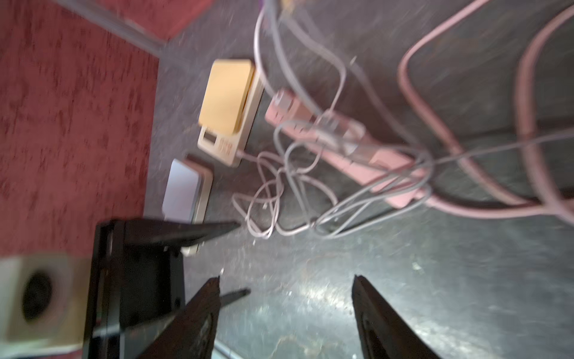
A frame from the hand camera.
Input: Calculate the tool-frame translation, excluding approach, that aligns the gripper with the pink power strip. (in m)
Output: 0.001m right / 0.049m up.
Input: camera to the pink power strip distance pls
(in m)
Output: 0.231m.
